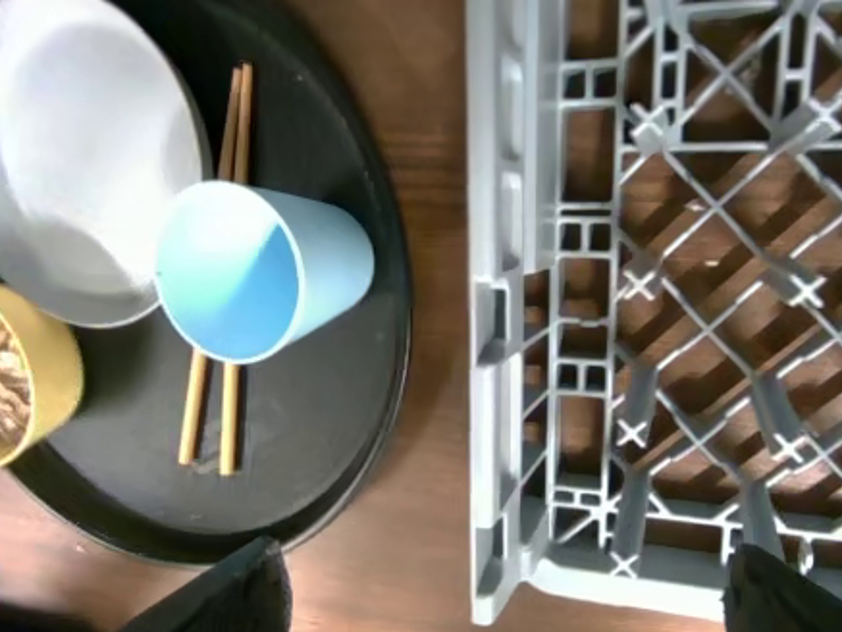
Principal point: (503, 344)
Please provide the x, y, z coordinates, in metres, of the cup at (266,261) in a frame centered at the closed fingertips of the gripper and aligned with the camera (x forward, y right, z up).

0.226, -0.121, 0.078

